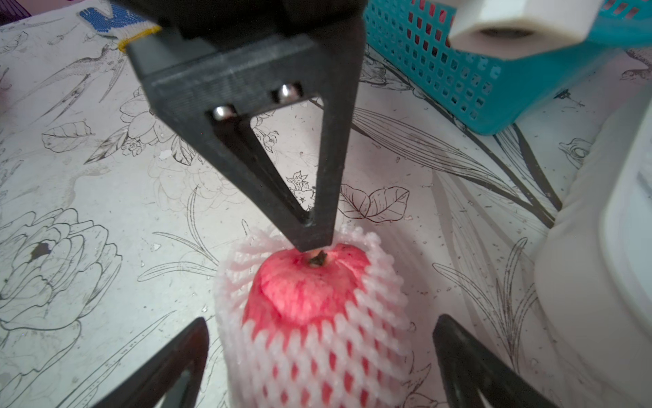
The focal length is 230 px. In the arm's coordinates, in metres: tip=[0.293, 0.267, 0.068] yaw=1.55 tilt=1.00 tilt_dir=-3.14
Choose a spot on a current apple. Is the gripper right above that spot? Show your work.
Current apple: pixel (309, 286)
Going straight down, the gripper lands at: (322, 331)
Offset right in the picture ≈ -0.005 m
Offset up in the picture ≈ 0.015 m
Picture right, in the arm's axes = (cos(yaw), sin(yaw)) = (cos(1.55), sin(1.55)) = (0.021, 1.000)
Picture up, in the arm's axes = (-sin(yaw), cos(yaw)) = (-1.000, 0.021)
Move = offset right · picture right + offset up · picture up = -0.005 · (0.021, 1.000) + 0.015 · (-1.000, 0.021) = (-0.015, -0.005) m
Goal = tip + move = (0.293, 0.267) + (-0.015, -0.005) = (0.278, 0.262) m
Length of the move = √((-0.015)² + (-0.005)²) = 0.016 m
Lined up (within 0.02 m)? 0.016 < 0.02, so yes
